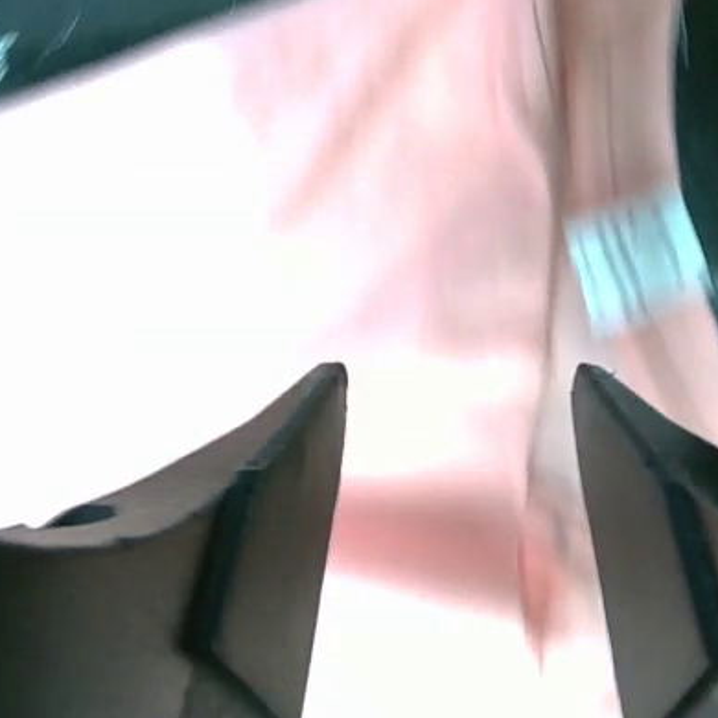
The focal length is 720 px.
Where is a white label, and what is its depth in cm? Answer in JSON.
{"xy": [636, 253], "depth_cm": 20.2}
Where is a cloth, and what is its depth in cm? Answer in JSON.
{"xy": [345, 170], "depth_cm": 20.1}
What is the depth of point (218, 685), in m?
0.07
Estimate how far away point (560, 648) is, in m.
0.23
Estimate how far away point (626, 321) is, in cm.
20.7
